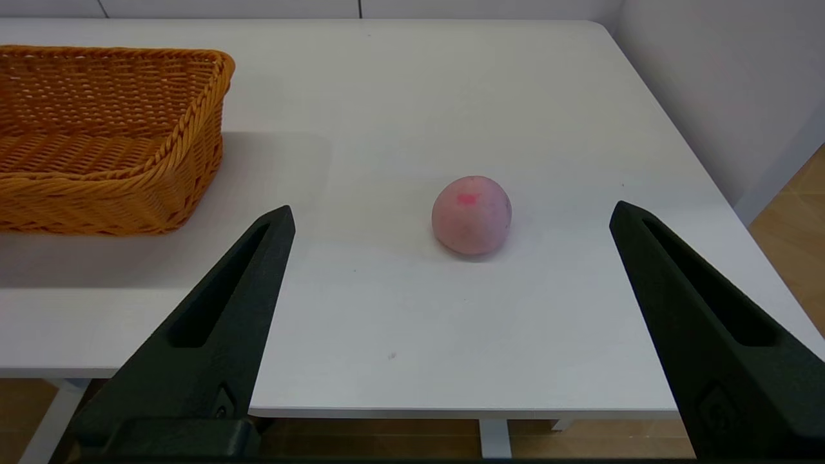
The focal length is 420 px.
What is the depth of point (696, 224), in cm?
32.3
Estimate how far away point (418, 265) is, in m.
0.297
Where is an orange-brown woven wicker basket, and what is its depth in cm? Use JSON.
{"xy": [109, 138], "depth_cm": 40.2}
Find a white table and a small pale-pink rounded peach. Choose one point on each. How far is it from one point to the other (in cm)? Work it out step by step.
White table: at (412, 96), depth: about 45.4 cm
Small pale-pink rounded peach: at (471, 216), depth: about 28.1 cm
Difference across the image: about 14.4 cm
Depth difference = 45.4 - 28.1 = 17.3 cm
Distance = sqrt(difference across the image^2 + depth difference^2) = sqrt(14.4^2 + 17.3^2) = 22.5 cm
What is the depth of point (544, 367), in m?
0.244
